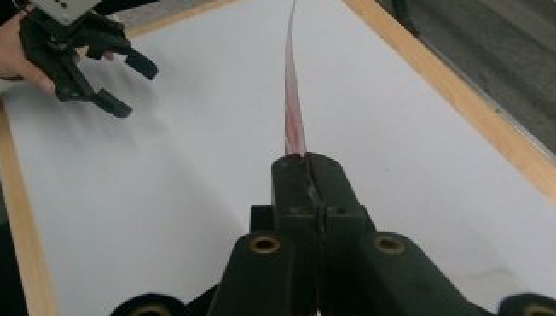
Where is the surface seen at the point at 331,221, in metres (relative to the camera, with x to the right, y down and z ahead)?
(0.011, 0.014, 0.079)

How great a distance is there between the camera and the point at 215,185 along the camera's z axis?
1.368 feet

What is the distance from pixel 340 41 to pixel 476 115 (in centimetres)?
20.7

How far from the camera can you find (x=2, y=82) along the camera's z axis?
43.0 cm

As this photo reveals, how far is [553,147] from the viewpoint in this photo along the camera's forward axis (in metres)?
1.198

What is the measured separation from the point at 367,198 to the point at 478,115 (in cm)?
20.4

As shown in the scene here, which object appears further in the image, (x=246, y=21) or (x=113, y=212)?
(x=246, y=21)

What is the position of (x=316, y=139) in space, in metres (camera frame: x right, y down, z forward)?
(0.046, -0.023, 0.450)

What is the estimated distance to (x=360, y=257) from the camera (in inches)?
2.76

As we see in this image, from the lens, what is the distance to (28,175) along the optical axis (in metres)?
0.421

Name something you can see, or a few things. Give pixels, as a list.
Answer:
- bag [294, 105]

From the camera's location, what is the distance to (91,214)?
398 millimetres

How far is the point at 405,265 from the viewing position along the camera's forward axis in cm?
6.5

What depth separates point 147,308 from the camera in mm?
57

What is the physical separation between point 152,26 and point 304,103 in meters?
0.262

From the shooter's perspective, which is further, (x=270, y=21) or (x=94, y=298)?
(x=270, y=21)

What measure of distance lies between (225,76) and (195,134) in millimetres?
99

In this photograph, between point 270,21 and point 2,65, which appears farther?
point 270,21
